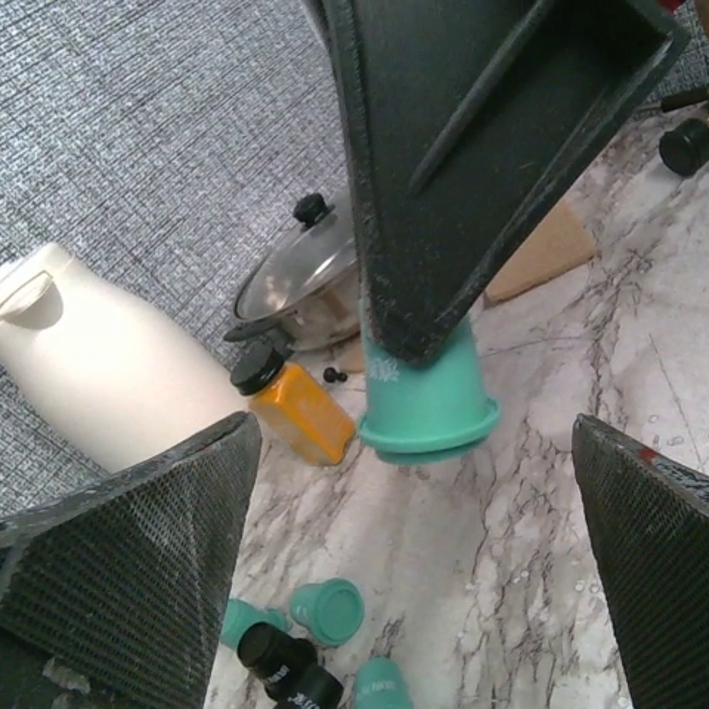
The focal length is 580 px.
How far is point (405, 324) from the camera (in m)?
0.118
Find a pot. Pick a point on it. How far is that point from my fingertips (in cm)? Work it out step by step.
Where the fingertips would meet: pixel (394, 426), depth ≈ 15.0 cm
Pot: pixel (316, 313), depth ≈ 54.9 cm
Forward = object depth − fingertip depth = 54.9 − 15.0 = 39.9 cm
Right of the fingertips ≈ -9.1 cm
Down from the fingertips ≈ -5.8 cm
Straight-line distance = √(forward² + right² + down²) = √(39.9² + (-9.1)² + (-5.8)²) = 41.3 cm
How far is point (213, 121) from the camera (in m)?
0.680
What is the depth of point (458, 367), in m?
0.131
